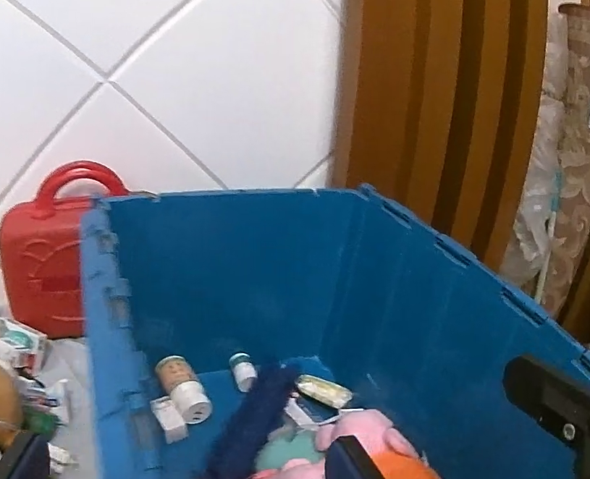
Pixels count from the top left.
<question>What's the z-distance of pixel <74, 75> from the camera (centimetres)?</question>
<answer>66.1 cm</answer>
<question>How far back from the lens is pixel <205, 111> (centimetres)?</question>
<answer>78.1 cm</answer>
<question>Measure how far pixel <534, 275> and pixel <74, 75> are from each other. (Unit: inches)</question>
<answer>43.7 in</answer>
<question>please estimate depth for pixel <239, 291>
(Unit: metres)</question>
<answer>0.633 m</answer>
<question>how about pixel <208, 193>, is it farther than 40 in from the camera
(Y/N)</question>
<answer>N</answer>
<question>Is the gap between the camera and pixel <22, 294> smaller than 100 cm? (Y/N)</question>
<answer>Y</answer>
